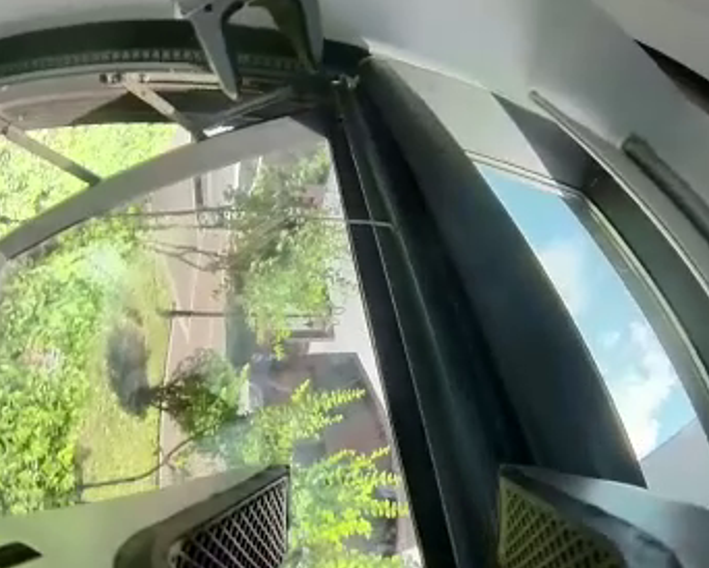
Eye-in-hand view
Tell me the distance from the camera to the spot at <674, 330>. [cm] Roughly is fine. Digits only.
47

Tell me the distance from the camera to the spot at <376, 30>. [cm] Roughly is fine. Digits only.
41

Tell me the distance from the camera to the spot at <560, 152>. [cm] Roughly is fine. Digits only.
61

Tell me the distance from the camera to the spot at <558, 119>. [cm] Roughly is fine. Digits only.
46

Tell me the distance from the camera to the spot at <666, 264>. [cm] Roughly is fine. Digits only.
51

Tell me the distance from the camera to the spot at <481, 229>. [cm] Roughly is fine. Digits only.
20

What's the range from the camera to the spot at <282, 533>? [cm] Roughly is fine. Digits only.
8

